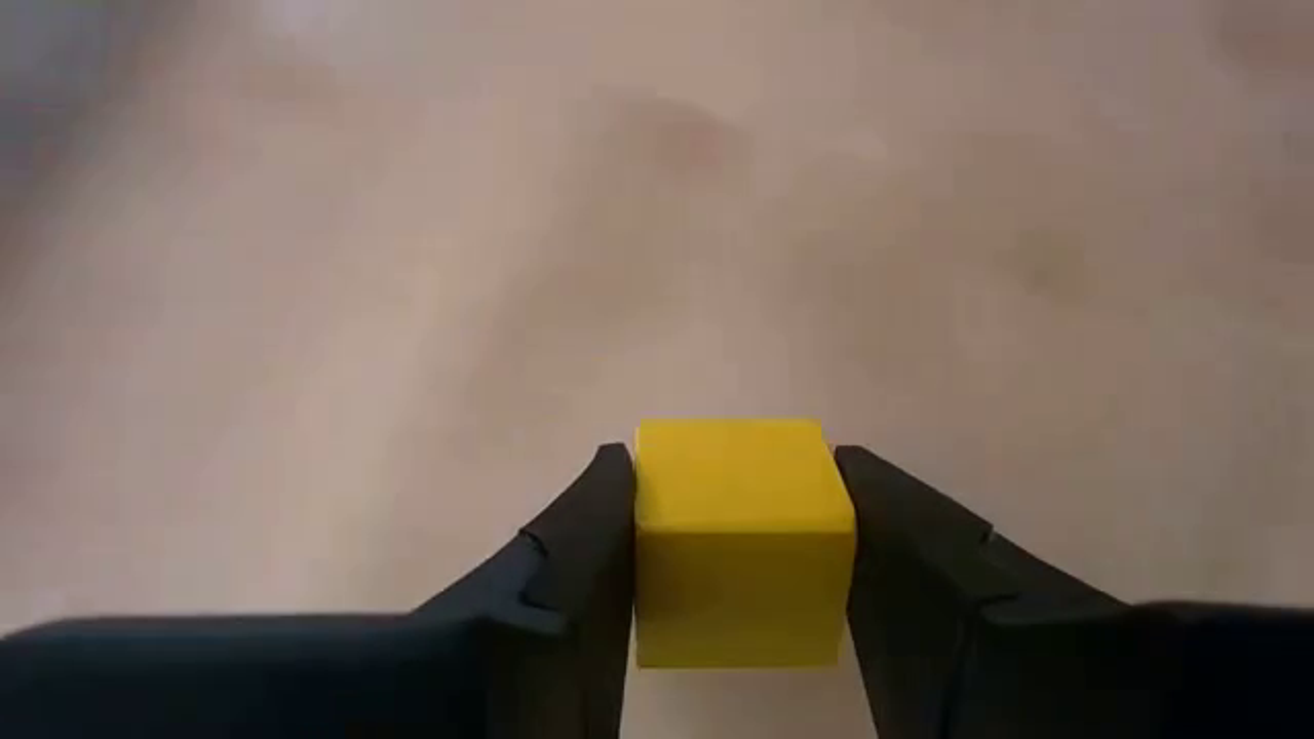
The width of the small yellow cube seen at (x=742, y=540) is 3 cm.
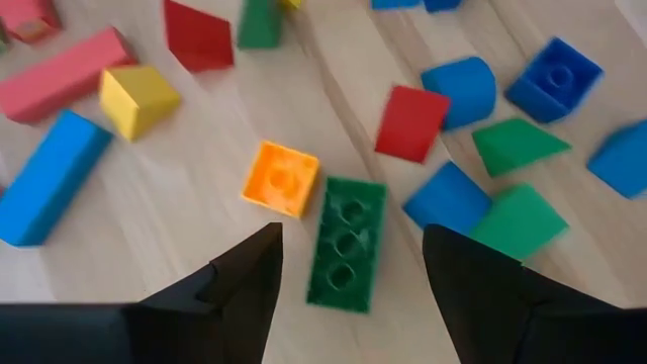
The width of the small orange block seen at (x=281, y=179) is 3 cm.
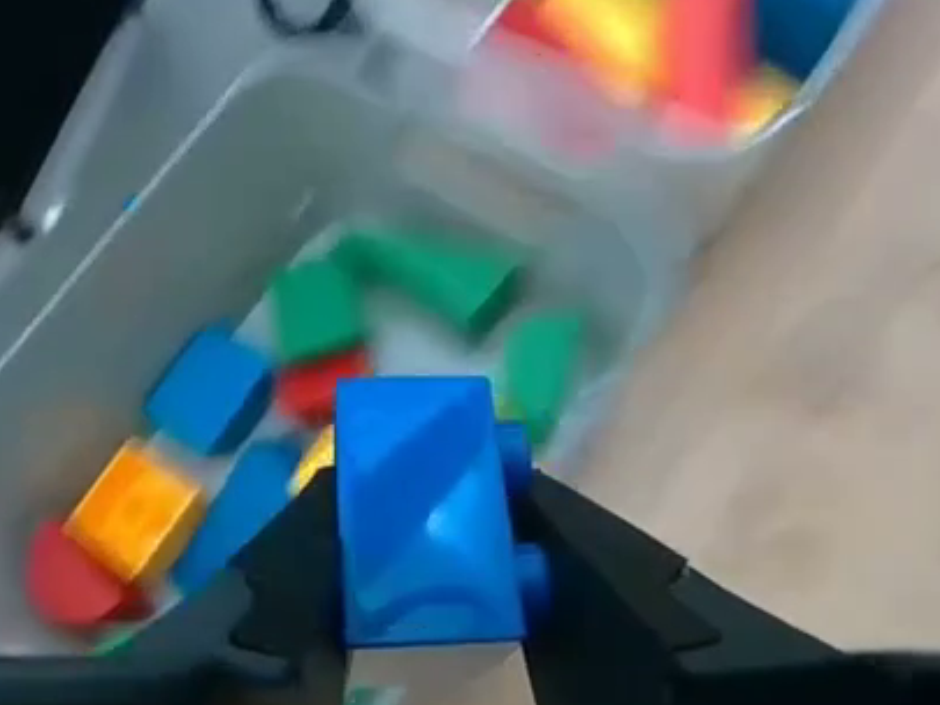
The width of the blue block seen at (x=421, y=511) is 2 cm.
